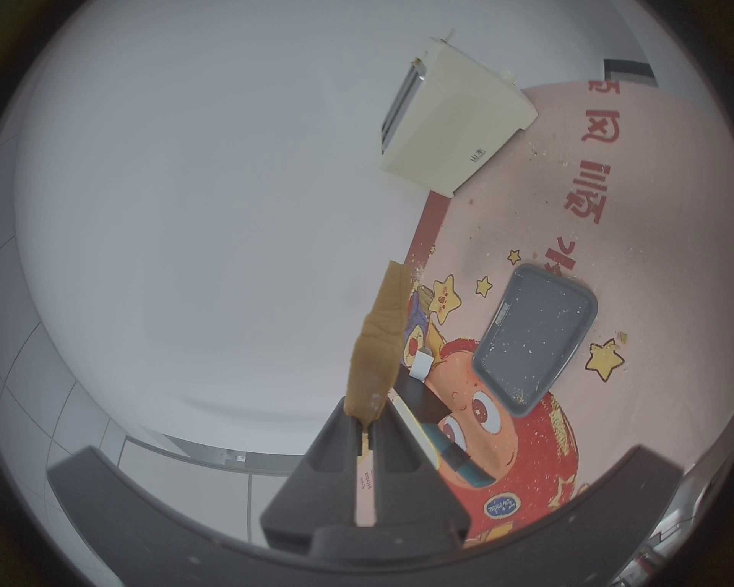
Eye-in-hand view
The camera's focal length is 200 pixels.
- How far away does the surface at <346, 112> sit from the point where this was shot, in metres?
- 0.306 m
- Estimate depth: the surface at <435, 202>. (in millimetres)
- 403 mm
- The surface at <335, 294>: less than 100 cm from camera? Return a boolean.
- true
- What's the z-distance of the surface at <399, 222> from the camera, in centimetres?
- 45.6 cm
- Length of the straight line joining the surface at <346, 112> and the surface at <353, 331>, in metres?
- 0.570 m
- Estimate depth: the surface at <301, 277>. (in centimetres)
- 48.7 cm
